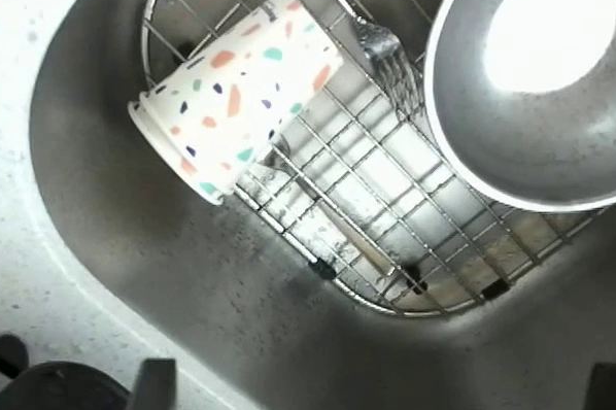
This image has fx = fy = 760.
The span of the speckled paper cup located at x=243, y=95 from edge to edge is 2.8 inches.
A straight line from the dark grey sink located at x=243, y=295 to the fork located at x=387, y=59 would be 7.4 inches long.
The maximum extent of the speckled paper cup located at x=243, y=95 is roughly 4.8 inches.
